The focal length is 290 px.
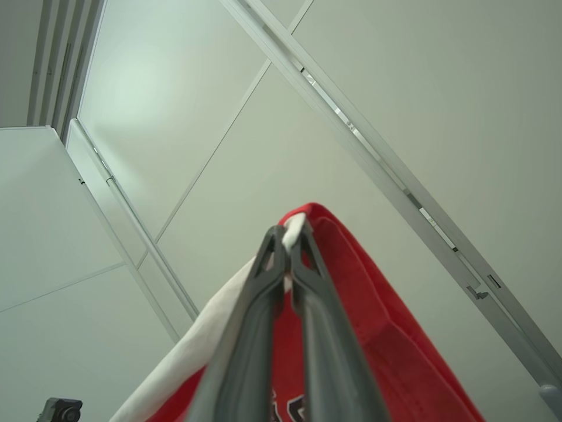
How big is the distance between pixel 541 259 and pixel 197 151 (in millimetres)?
795

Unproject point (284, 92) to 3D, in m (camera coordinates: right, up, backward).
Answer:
(0.009, 0.262, -0.635)

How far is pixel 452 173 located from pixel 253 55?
19.29 inches

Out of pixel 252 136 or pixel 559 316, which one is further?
pixel 252 136

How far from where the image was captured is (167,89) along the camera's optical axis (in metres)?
0.851

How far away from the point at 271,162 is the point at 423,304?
17.41 inches

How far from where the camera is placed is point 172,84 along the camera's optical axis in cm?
83.0

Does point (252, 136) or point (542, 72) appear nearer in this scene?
point (542, 72)

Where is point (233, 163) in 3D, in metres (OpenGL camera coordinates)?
(-0.125, 0.126, -0.762)

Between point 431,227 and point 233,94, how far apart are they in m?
0.539

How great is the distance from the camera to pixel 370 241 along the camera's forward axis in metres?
0.599

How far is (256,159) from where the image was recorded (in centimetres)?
71.6

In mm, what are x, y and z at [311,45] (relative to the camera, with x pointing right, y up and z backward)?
(61, 334, -578)

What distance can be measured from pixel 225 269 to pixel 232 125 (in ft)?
1.382

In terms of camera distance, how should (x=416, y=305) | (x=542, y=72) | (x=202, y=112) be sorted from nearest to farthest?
(x=542, y=72) → (x=416, y=305) → (x=202, y=112)

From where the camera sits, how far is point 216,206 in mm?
834

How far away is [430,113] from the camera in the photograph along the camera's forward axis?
490 millimetres

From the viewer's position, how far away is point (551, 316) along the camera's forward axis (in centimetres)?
45.5

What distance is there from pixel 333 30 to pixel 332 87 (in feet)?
0.347

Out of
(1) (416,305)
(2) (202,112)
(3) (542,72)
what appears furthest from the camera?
(2) (202,112)

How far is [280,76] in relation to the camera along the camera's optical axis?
2.075 ft

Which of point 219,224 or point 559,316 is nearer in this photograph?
point 559,316

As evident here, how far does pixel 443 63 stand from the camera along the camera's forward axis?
18.28 inches
